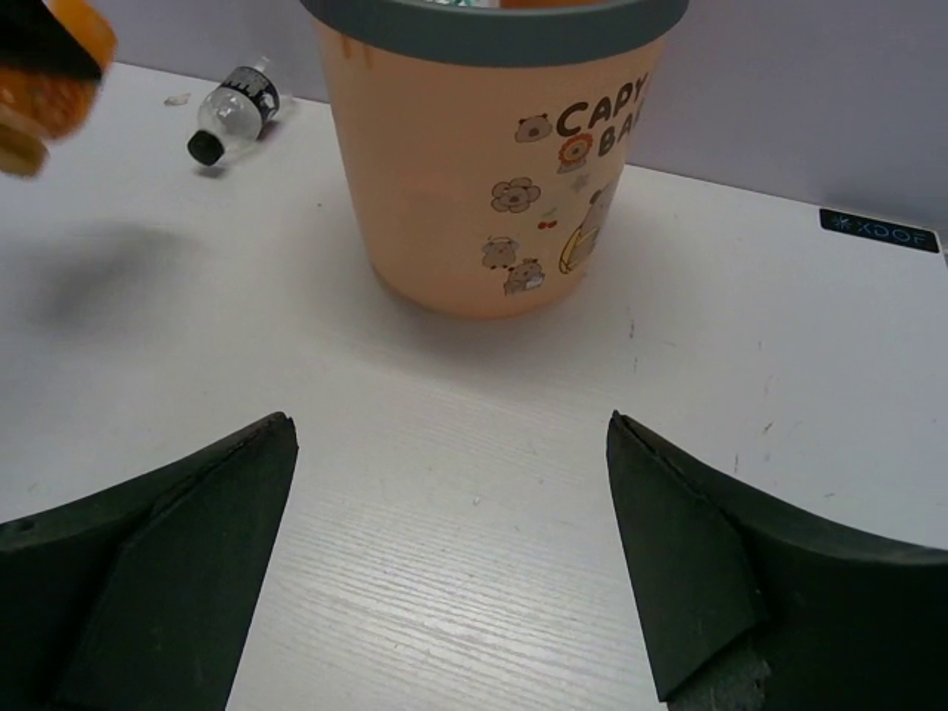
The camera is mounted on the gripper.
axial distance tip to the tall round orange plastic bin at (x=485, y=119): 22.4 centimetres
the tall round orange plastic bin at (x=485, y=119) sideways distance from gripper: 1.1 centimetres right
